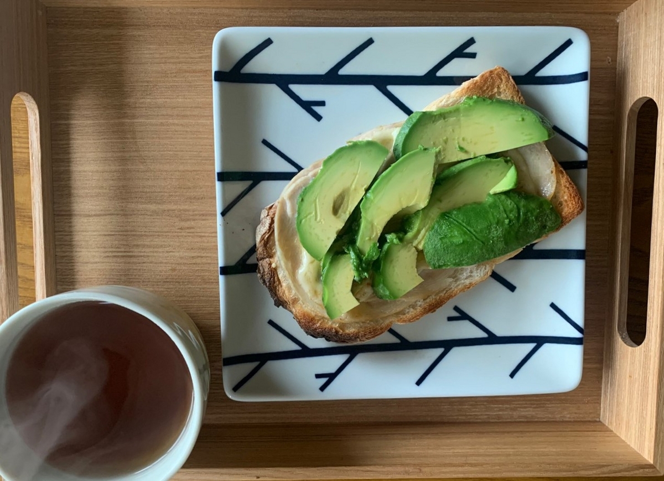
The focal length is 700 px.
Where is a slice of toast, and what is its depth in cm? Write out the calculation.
Pixel: (437, 285)
Edges: (275, 304), (548, 152)
Apparent span = sqrt((548 - 275)**2 + (304 - 152)**2) = 312 px
Actual span ~ 16.3 cm
Depth = focal length * actual span / apparent span = 700 * 16.3 / 312 = 36.6 cm
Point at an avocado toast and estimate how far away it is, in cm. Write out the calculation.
Pixel: (365, 232)
Edges: (272, 295), (543, 144)
Apparent span = sqrt((543 - 272)**2 + (295 - 144)**2) = 310 px
Actual span ~ 16.0 cm
Depth = focal length * actual span / apparent span = 700 * 16.0 / 310 = 36.1 cm
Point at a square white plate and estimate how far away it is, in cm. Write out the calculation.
Pixel: (345, 103)
Edges: (302, 29), (483, 393)
Apparent span = sqrt((483 - 302)**2 + (393 - 29)**2) = 407 px
Actual span ~ 21.9 cm
Depth = focal length * actual span / apparent span = 700 * 21.9 / 407 = 37.7 cm
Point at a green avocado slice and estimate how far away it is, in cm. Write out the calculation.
Pixel: (472, 129)
Edges: (395, 138), (548, 122)
Apparent span = sqrt((548 - 395)**2 + (138 - 122)**2) = 154 px
Actual span ~ 7.6 cm
Depth = focal length * actual span / apparent span = 700 * 7.6 / 154 = 34.5 cm
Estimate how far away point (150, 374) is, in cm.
35.3
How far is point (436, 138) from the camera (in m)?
0.347
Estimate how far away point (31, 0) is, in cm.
37.5
